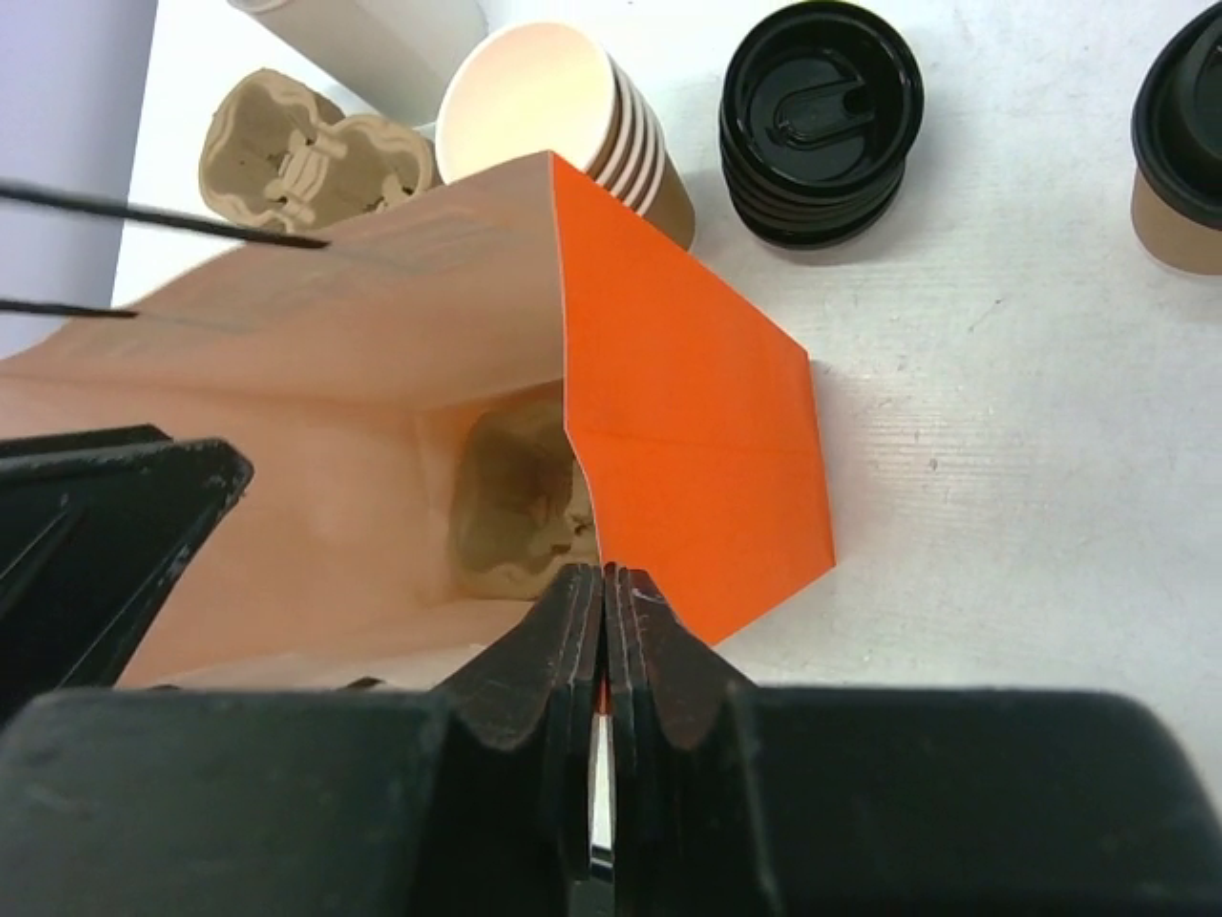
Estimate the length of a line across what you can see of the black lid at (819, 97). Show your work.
Actual size ≈ 8.7 cm
Endpoints: (732, 63), (913, 135)
Size in pixels = √((913 − 732)² + (135 − 63)²) = 195 px
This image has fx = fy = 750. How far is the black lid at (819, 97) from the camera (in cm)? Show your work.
Depth = focal length × actual size ÷ size in pixels = 750 × 8.7 ÷ 195 = 33.5 cm
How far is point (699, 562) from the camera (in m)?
0.21
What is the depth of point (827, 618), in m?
0.38
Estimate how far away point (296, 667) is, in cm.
30.6
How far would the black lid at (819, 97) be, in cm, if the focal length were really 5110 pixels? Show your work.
Depth = focal length × actual size ÷ size in pixels = 5110 × 8.7 ÷ 195 = 228.0 cm
